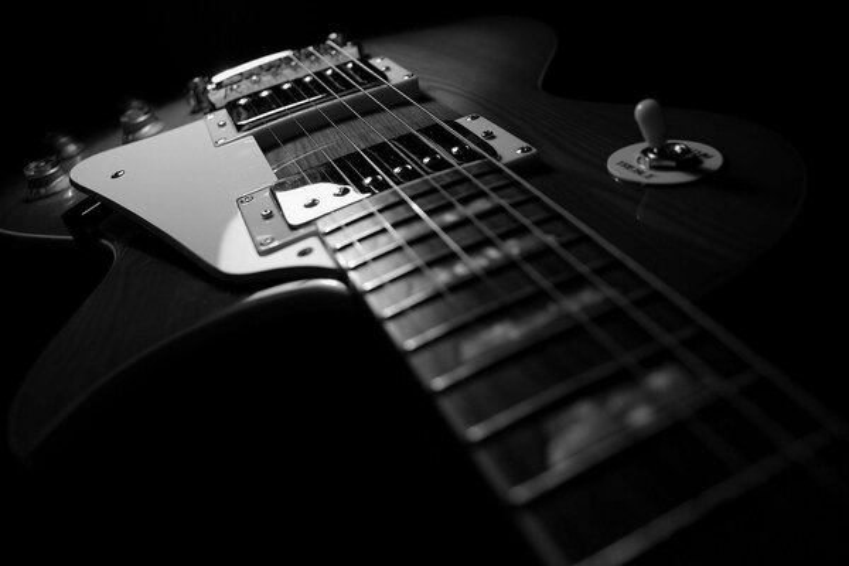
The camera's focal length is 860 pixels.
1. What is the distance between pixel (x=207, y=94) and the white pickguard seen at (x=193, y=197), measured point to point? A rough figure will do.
Roughly 0.11 meters.
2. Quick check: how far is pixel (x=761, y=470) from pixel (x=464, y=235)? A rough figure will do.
Roughly 0.10 meters.
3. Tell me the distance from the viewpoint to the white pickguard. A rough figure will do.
Roughly 0.28 meters.
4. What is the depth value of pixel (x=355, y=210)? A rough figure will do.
Roughly 0.25 meters.
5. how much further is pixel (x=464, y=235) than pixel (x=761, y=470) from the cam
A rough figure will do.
Roughly 0.07 meters.
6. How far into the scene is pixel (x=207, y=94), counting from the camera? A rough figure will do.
Roughly 0.37 meters.
